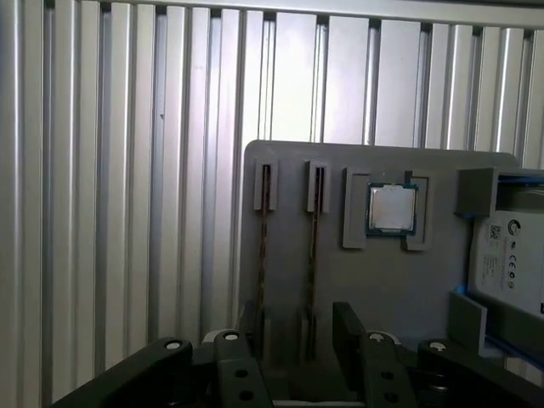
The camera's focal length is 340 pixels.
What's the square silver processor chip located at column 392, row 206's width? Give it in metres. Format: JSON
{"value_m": 0.033}

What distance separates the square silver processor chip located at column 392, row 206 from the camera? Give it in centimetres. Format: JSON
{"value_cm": 23.7}

